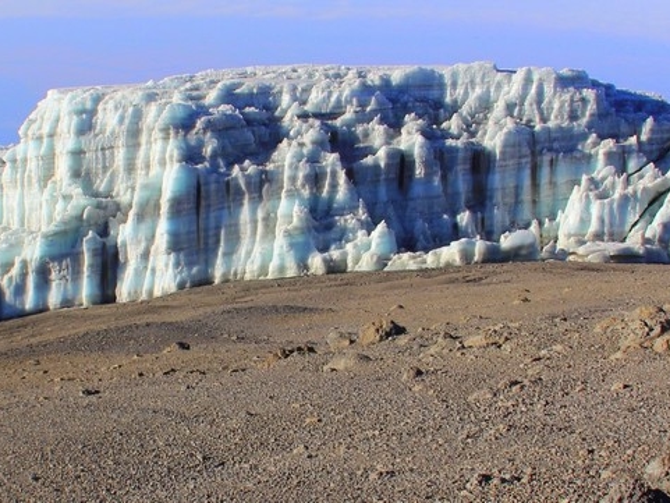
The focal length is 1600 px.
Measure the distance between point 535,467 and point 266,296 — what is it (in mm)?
13074

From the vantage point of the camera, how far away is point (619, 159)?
29.3 metres

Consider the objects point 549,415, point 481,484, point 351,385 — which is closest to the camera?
point 481,484

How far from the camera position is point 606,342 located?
1769cm

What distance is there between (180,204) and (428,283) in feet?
14.4

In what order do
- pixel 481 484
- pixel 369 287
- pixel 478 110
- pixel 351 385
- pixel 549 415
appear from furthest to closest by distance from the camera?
pixel 478 110
pixel 369 287
pixel 351 385
pixel 549 415
pixel 481 484

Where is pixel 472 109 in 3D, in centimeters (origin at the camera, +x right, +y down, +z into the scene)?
(253, -262, 2980)

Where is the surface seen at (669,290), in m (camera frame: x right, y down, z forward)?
(4.59, 0.54, 22.46)

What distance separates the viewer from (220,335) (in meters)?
21.8

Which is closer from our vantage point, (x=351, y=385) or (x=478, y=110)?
(x=351, y=385)

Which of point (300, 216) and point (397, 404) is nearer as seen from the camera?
point (397, 404)

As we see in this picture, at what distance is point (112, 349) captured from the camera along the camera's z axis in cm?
2148

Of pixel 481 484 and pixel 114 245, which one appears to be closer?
pixel 481 484

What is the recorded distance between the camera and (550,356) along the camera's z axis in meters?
17.1

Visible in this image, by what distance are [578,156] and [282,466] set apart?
16.7 meters

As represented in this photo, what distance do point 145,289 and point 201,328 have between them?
15.0 ft

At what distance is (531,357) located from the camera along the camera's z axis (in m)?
17.2

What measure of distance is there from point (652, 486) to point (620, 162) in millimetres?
19149

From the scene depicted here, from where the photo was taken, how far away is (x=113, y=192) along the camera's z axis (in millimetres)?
27656

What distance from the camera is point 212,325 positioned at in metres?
22.5

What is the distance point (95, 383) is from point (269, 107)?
1142 centimetres

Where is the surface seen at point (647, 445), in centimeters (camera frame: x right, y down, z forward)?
(239, 149, 1251)

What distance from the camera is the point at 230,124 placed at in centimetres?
2774
